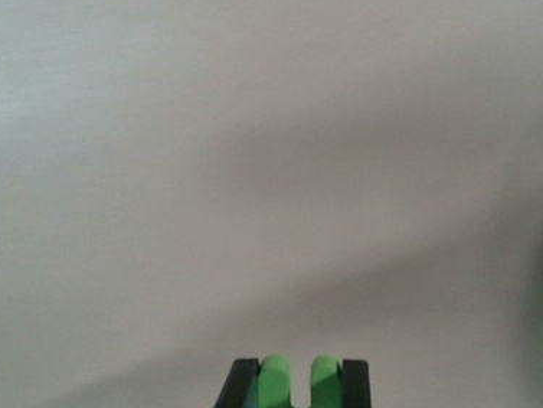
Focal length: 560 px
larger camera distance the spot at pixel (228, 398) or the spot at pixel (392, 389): spot at pixel (392, 389)
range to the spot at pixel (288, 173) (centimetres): 22.6
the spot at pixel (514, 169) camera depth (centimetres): 22.7
